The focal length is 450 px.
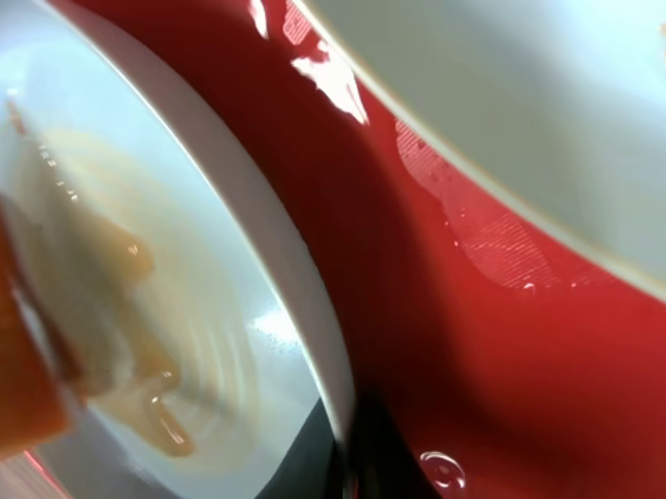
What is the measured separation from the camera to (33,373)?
0.496ft

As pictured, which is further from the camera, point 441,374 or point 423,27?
point 441,374

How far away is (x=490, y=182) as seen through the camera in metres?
0.06

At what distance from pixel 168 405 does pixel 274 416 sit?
0.04 m

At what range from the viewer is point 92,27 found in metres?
0.09

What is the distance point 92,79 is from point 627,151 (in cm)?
10.4

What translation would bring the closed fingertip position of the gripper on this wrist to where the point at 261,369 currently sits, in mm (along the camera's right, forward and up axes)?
(-20, 9, 7)

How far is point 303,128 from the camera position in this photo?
3.16 inches

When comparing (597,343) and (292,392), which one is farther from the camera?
(292,392)

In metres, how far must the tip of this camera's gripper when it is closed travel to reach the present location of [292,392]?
0.01

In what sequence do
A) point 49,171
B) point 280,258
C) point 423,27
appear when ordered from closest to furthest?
1. point 423,27
2. point 280,258
3. point 49,171

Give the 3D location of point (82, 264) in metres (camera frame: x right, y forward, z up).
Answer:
(-0.073, 0.133, -0.004)

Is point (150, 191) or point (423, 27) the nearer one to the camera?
point (423, 27)

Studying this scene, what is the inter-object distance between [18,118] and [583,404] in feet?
0.49

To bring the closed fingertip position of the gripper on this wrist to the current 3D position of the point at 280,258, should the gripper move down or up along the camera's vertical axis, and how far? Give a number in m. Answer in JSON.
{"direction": "up", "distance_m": 0.033}

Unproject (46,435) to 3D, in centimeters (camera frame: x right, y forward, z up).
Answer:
(-9.1, 14.5, -5.9)

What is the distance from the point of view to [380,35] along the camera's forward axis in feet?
0.21

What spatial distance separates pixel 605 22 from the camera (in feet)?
0.16

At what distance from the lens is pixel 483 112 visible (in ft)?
0.20

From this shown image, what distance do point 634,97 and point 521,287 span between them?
1.24 inches

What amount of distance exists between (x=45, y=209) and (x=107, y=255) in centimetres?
2.8

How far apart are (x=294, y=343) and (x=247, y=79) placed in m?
0.05

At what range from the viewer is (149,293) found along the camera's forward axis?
120 millimetres

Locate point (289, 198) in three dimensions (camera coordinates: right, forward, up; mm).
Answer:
(-8, 88, 10)

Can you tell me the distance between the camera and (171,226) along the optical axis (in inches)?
4.08

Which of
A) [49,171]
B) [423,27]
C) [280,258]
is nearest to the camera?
[423,27]

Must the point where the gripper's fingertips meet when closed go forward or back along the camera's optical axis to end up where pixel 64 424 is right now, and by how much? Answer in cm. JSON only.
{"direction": "forward", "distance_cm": 5.3}
